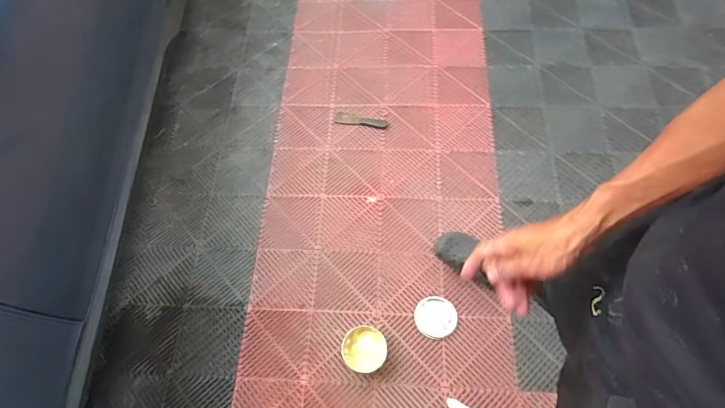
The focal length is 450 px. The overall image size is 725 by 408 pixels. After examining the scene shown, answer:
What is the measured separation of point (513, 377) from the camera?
1303 mm

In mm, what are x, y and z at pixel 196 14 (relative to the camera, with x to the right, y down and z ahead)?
(-749, -857, 2054)

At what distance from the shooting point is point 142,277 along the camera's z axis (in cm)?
148.2

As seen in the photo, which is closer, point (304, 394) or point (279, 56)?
point (304, 394)

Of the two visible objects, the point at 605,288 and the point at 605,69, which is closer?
the point at 605,288

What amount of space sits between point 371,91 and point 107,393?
4.436 feet

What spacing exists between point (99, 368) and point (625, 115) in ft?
6.467

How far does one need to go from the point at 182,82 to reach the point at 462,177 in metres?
1.202

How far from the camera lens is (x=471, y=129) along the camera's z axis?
170.1 centimetres

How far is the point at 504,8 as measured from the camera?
6.551ft

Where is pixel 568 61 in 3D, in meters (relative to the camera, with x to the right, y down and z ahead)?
(0.840, -0.583, 1.855)

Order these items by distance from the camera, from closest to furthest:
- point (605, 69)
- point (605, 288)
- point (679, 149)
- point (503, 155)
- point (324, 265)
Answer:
point (679, 149)
point (605, 288)
point (324, 265)
point (503, 155)
point (605, 69)

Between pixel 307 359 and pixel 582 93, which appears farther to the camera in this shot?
pixel 582 93

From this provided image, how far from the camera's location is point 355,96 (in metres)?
1.796

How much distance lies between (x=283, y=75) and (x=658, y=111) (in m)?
1.454

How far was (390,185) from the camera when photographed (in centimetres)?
158.9

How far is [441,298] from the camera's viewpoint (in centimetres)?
140.5

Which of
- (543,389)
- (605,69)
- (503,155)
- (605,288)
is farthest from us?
(605,69)

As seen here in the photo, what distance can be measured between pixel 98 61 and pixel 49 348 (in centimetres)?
134.5

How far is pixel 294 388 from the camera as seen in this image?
4.244 ft

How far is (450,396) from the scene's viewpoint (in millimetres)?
1278

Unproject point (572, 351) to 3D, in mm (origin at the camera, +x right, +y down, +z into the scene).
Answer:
(303, 212, 654)

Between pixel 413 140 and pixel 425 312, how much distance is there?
643mm
